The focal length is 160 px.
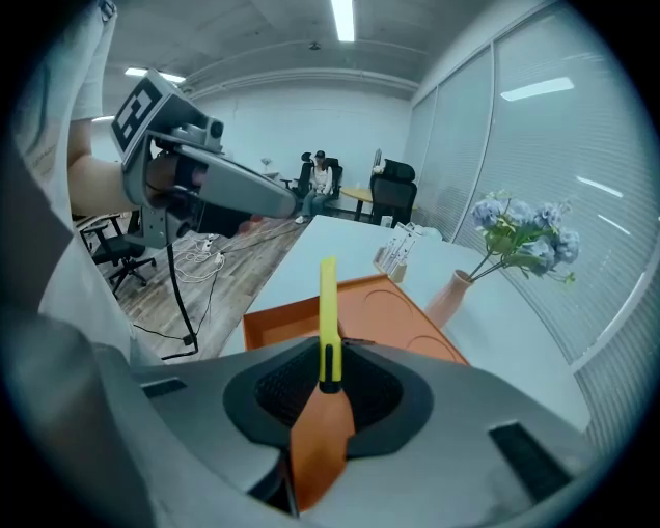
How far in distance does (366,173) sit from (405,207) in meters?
2.039

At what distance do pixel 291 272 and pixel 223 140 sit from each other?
4677mm

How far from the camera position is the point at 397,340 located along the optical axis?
0.194 metres

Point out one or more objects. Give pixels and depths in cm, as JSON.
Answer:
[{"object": "utility knife", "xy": [329, 310], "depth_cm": 11.8}]

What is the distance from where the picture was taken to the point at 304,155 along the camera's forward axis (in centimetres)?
264.2

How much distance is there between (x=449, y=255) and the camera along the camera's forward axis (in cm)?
63.2

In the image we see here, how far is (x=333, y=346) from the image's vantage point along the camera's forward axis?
11.1cm

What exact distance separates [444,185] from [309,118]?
2.936 m

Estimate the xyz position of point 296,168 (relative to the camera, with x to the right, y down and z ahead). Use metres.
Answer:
(-0.743, -2.102, 3.054)

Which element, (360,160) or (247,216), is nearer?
(247,216)

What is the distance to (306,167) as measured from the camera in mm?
2730

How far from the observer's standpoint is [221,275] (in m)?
1.419

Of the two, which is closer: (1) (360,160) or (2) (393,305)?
(2) (393,305)

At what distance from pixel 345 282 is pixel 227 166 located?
8.86 inches

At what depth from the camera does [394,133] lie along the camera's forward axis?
2.346m

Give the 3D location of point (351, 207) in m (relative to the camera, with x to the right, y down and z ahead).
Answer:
(0.481, -1.264, 3.365)

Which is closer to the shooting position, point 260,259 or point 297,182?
point 260,259

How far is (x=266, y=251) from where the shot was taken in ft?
6.177
